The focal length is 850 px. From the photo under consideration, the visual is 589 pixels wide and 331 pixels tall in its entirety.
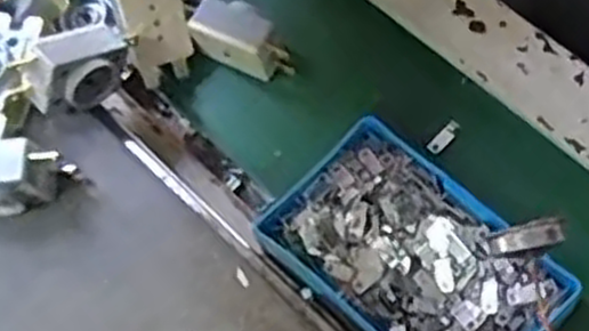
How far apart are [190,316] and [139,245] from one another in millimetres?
36

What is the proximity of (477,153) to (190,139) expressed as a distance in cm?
13.6

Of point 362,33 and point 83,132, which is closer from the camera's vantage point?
point 83,132

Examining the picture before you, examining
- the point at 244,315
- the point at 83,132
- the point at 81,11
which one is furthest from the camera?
the point at 81,11

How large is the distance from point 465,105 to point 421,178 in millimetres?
48

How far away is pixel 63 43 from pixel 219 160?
89 mm

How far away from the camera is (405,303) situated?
340 mm

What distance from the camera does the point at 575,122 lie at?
1.189 feet

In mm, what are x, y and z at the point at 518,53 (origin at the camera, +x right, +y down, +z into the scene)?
(103, -52, 380)

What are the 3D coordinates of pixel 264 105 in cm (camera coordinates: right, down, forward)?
(-1.4, -2.8, 40.1)

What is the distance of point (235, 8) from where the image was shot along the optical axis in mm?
392

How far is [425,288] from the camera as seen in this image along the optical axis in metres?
0.340

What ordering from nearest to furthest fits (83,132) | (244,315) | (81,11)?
(244,315), (83,132), (81,11)

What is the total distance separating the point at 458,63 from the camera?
385 millimetres

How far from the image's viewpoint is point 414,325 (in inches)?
13.20

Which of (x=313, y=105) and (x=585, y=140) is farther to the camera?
(x=313, y=105)

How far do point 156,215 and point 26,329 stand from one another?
0.063 m

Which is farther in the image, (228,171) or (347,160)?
(228,171)

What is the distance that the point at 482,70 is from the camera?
0.381 metres

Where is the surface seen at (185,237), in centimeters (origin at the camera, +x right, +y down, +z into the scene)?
(-4.2, 2.9, 34.7)

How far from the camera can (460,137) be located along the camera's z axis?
0.374 metres

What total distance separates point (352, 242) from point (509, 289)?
0.066 m

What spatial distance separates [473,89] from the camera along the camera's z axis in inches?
14.88
